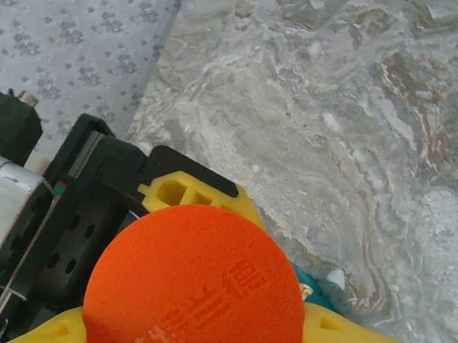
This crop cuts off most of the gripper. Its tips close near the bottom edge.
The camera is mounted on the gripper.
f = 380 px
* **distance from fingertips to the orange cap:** 2.1 centimetres
